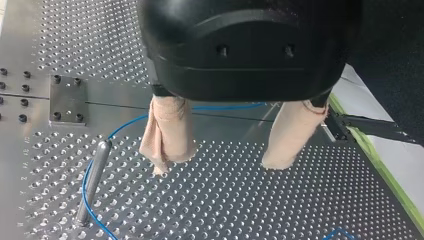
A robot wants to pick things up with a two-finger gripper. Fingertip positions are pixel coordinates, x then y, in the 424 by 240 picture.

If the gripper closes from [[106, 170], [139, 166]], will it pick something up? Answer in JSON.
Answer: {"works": false, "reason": "finger_hits_object"}

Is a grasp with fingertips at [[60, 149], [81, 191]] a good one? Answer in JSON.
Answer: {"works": false, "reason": "misses"}

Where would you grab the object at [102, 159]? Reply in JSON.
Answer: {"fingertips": [[81, 168], [118, 165]]}

